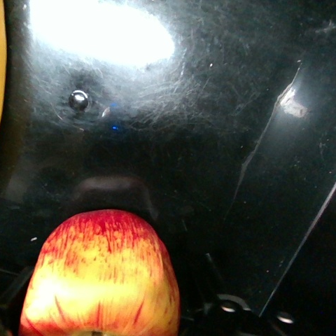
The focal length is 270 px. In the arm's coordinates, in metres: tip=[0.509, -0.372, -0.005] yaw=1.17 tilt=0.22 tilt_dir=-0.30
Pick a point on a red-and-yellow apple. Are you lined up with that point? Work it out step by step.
Red-and-yellow apple: at (100, 277)
Where the gripper would land: (115, 272)
Gap right in the image ≈ -0.002 m
Gap up in the image ≈ 0.040 m
Image right, in the arm's axes = (cos(yaw), sin(yaw)) = (cos(1.17), sin(1.17)) = (0.390, 0.921)
Image up, in the arm's axes = (-sin(yaw), cos(yaw)) = (-0.921, 0.390)
Move = gap right × image right + gap up × image up = -0.002 × (0.390, 0.921) + 0.040 × (-0.921, 0.390) = (-0.038, 0.014) m
New position = tip + move = (0.509, -0.372) + (-0.038, 0.014) = (0.471, -0.358) m
Distance to move = √((-0.038)² + 0.014²) = 0.040 m
Lined up (within 0.02 m)? 0.040 ≥ 0.02, so no
